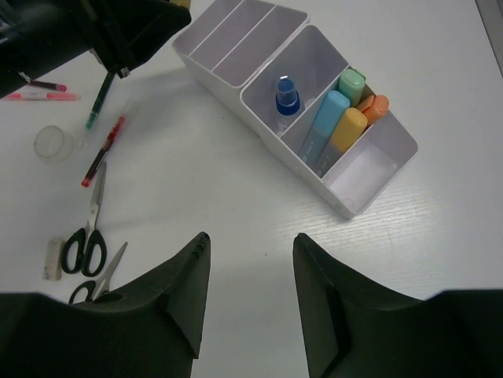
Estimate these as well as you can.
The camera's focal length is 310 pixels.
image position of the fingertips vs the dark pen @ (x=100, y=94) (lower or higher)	lower
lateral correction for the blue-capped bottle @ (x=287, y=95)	right
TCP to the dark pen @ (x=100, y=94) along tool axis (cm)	32.5
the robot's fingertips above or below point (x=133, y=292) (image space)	above
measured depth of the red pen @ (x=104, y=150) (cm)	43.3
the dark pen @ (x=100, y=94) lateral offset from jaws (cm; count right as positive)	-22.2
